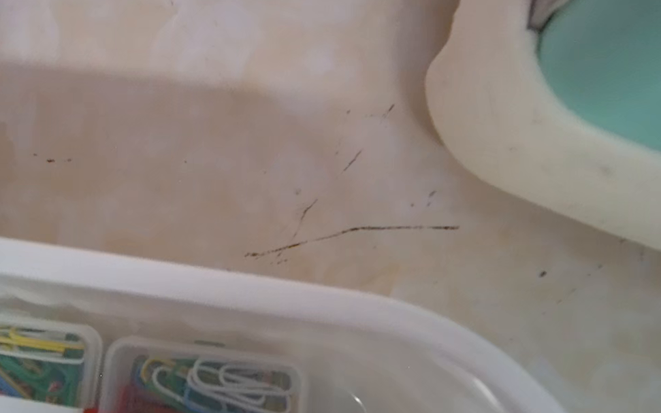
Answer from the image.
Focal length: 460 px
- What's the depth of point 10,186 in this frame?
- 133 mm
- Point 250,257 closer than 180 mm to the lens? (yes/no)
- yes
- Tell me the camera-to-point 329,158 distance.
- 155 mm
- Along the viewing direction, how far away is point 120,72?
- 151 mm
